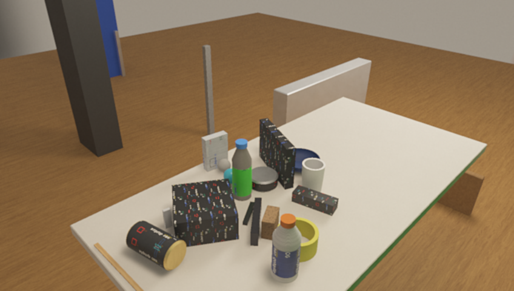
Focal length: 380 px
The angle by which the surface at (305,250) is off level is 90°.
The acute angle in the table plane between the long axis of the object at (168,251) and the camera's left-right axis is 33°.
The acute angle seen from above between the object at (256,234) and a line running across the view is 86°.
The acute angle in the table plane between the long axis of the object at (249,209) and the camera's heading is 12°.
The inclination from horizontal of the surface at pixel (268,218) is 0°.
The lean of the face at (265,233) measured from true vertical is 0°.
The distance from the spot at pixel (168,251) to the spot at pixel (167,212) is 6 inches.
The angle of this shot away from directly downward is 60°.
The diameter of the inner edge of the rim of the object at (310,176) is 2 inches.
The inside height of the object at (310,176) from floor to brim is 3 inches.
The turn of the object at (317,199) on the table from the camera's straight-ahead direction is 60°.
